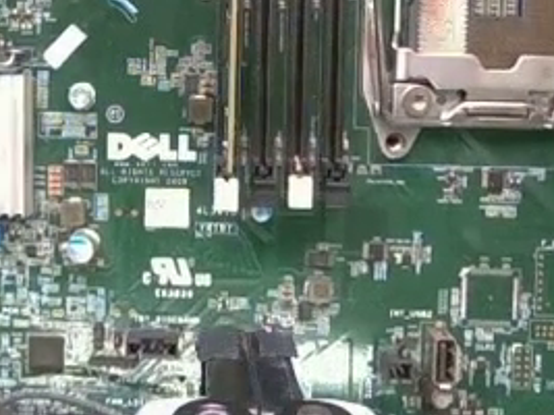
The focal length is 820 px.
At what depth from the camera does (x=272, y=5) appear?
0.770ft

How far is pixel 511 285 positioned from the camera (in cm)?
25.5

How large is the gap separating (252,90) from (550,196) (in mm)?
94

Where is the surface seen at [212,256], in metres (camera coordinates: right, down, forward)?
(-0.020, 0.014, 0.247)

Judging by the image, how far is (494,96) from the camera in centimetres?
24.1

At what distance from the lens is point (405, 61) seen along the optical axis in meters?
0.237

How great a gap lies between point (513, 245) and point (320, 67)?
0.078 metres

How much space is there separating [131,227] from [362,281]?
7.0 centimetres

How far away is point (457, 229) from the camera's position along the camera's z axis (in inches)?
9.89

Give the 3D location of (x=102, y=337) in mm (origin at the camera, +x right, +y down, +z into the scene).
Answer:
(-53, 39, 248)

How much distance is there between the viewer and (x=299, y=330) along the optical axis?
0.828 feet

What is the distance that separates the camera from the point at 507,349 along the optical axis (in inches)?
10.14

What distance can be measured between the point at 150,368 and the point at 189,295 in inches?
0.99

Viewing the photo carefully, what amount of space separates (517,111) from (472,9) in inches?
1.27

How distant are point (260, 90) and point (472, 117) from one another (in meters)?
0.061

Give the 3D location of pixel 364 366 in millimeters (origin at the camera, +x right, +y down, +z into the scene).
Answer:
(25, 47, 255)

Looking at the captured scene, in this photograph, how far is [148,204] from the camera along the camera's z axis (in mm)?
243

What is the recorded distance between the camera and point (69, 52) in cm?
23.5
